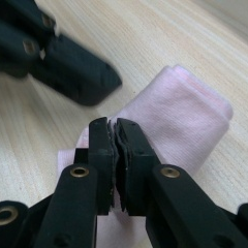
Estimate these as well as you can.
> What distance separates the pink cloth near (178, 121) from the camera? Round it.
~10 centimetres
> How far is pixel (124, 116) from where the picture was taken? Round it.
~10 centimetres
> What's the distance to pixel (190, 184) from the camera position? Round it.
~6 centimetres
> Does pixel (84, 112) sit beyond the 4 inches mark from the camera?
yep
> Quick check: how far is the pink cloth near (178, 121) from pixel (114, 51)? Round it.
~9 centimetres
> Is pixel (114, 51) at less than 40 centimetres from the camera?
yep
